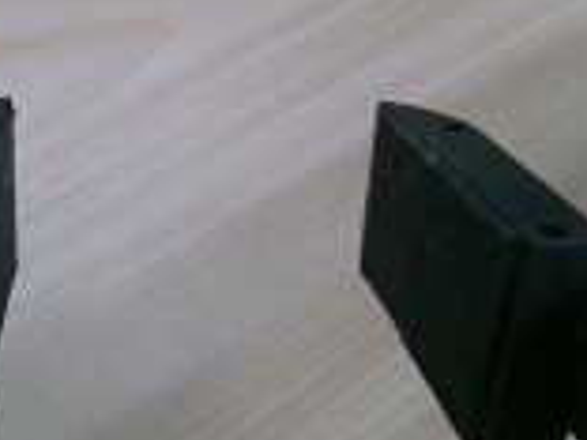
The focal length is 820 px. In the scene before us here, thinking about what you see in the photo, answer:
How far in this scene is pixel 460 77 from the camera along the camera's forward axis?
8.65 inches

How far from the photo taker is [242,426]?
155mm

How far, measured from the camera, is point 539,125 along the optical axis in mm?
220

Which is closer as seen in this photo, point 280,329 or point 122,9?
point 280,329

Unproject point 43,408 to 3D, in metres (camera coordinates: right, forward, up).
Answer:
(-0.045, 0.143, -0.034)

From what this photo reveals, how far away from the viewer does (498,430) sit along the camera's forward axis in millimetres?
90

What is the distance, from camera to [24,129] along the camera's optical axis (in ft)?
0.553

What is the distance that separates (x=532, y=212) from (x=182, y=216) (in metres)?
0.096

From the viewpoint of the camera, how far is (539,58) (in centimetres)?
23.3

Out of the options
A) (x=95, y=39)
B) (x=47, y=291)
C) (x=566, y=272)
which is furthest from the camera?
(x=95, y=39)

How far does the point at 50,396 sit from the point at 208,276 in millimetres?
40

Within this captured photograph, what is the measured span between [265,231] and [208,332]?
27mm

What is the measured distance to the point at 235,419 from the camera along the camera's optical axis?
15.5 cm

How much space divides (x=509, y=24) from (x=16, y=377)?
0.165m

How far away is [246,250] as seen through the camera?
0.173 m

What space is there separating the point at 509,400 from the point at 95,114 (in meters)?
0.117

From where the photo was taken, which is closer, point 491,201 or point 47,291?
point 491,201

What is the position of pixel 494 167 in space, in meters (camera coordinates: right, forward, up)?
(0.022, 0.096, 0.006)

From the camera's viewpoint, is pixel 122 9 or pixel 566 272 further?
pixel 122 9

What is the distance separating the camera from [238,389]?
15.8 cm

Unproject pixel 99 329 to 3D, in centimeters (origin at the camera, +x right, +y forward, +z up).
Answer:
(-3.7, 15.4, -2.1)

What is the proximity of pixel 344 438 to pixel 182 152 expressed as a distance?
0.068m

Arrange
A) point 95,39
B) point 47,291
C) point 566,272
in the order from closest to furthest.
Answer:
point 566,272, point 47,291, point 95,39
